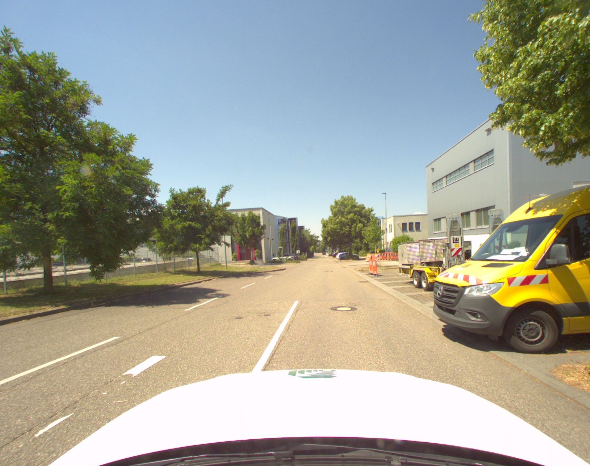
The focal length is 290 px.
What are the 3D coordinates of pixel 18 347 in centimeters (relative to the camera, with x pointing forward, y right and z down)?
(533, -491, 203)

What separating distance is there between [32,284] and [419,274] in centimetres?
1716

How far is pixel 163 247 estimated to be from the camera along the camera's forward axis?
878 inches

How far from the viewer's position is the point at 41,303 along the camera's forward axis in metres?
9.32

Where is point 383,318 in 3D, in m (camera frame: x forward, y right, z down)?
(7.02, 2.19, 2.10)

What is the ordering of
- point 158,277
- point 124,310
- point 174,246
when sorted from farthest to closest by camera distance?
point 174,246, point 158,277, point 124,310

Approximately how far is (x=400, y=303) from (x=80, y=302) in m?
10.5

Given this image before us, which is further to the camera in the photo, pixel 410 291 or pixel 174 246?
pixel 174 246

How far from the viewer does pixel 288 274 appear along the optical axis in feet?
80.1

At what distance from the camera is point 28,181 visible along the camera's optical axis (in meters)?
10.4

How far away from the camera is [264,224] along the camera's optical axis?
160ft

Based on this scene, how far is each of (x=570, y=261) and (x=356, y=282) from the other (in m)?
12.6

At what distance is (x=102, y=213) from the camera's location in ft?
32.4

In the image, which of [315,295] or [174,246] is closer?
[315,295]

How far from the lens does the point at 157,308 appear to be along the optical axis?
29.8ft

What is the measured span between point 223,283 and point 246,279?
7.95 ft

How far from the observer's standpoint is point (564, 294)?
4.20 m

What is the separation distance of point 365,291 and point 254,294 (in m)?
4.79

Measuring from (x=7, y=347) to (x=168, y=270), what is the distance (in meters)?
18.6

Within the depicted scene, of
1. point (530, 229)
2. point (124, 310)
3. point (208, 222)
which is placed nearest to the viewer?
point (530, 229)

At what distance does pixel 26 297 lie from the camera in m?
10.5

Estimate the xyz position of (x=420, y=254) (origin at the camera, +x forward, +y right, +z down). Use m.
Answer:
(13.50, 5.89, 1.01)

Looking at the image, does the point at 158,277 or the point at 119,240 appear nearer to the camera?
the point at 119,240
